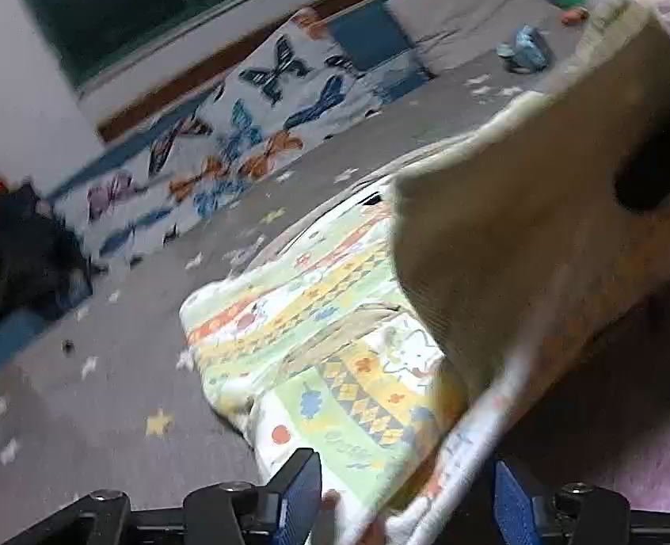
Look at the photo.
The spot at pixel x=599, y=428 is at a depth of 7.2 inches.
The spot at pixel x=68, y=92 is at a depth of 77.0 inches.
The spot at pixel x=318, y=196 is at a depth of 20.6 inches.
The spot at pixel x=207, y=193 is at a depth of 73.1 inches.
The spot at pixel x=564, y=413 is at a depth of 7.8 inches.
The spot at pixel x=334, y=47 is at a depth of 79.5 inches.
